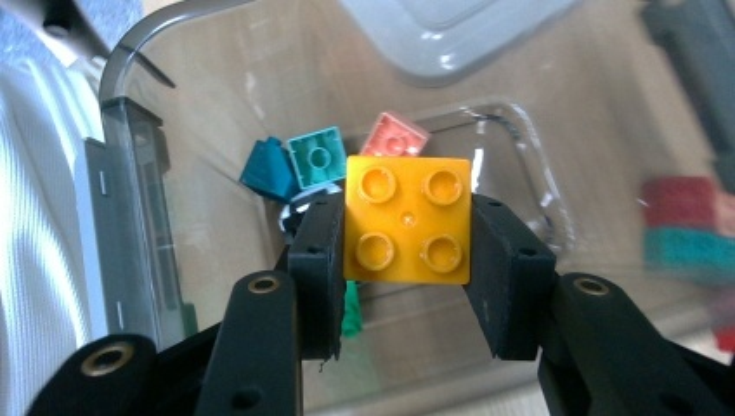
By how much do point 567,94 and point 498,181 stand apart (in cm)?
8.6

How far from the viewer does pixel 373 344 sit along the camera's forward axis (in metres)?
0.239

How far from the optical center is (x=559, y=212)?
0.255 metres

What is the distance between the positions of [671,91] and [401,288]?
24.4cm

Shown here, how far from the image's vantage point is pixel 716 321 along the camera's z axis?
122 millimetres

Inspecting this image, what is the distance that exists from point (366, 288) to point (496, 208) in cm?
16.5

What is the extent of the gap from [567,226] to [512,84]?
0.109m

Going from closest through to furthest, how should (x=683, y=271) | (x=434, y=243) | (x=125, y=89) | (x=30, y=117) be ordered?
(x=434, y=243) < (x=125, y=89) < (x=683, y=271) < (x=30, y=117)

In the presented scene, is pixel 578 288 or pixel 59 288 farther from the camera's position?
pixel 59 288

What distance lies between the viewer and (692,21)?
15.2 cm

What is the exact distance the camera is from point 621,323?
2.38 inches

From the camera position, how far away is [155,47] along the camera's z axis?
14.6 centimetres

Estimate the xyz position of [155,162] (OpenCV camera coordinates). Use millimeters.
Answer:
(-85, -18, 150)

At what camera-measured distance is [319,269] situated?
7.5 cm

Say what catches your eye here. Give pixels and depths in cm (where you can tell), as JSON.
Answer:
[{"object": "dark blue brick", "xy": [267, 170], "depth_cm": 22.4}, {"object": "teal brick", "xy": [318, 156], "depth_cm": 23.0}, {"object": "clear plastic bin", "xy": [137, 52]}, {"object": "salmon brick", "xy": [394, 136], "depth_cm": 23.3}, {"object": "orange four-stud brick", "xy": [409, 217], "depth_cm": 10.1}]

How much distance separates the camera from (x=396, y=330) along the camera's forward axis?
241mm

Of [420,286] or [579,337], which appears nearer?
[579,337]

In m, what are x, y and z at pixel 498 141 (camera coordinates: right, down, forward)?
(0.093, -0.047, 0.265)
